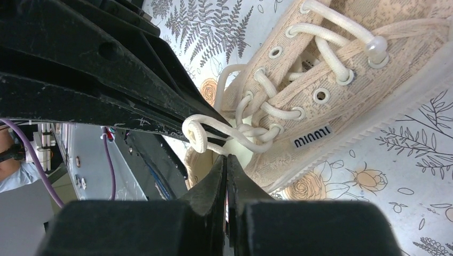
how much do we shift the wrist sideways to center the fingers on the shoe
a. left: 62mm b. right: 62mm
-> b
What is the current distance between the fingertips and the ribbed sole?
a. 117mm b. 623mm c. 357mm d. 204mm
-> a
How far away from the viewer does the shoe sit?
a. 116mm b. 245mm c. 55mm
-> a
